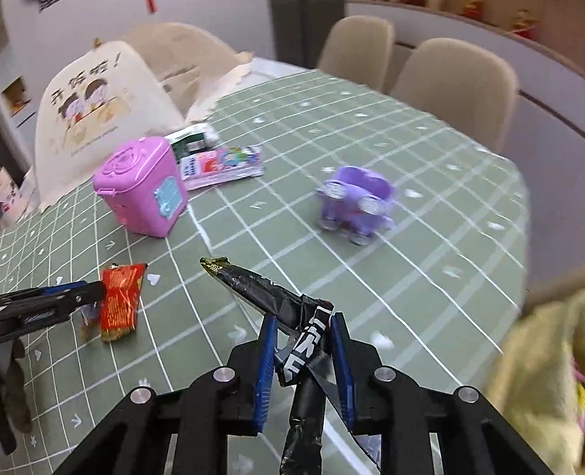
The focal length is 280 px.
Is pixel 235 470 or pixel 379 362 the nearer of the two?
pixel 379 362

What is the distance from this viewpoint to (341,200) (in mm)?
243

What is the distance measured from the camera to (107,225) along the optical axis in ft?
1.077

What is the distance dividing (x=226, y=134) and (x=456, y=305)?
41.0 centimetres

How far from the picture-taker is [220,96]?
22.16 inches

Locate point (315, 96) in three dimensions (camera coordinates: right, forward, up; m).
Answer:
(0.044, 0.505, 0.283)

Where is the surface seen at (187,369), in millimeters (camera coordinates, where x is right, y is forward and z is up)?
(-88, 199, -108)

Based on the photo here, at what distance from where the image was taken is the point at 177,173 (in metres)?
0.292

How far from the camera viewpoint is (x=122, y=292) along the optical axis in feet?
0.771

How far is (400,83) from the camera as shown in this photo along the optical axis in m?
0.790

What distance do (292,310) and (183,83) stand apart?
2.104 feet

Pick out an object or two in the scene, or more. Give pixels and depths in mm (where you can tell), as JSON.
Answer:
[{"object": "crumpled black wrapper", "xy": [296, 355], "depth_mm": 110}, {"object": "pink packet", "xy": [225, 167], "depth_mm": 348}, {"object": "purple toy car", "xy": [356, 202], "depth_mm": 238}, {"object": "yellow-green trash bag", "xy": [571, 392]}]

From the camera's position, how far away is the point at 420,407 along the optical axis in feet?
0.190

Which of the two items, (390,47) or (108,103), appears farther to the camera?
(390,47)

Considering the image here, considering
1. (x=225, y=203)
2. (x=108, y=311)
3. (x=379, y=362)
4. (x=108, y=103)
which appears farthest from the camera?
(x=108, y=103)

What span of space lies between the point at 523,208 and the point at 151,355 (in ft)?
1.512

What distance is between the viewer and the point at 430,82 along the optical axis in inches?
27.38
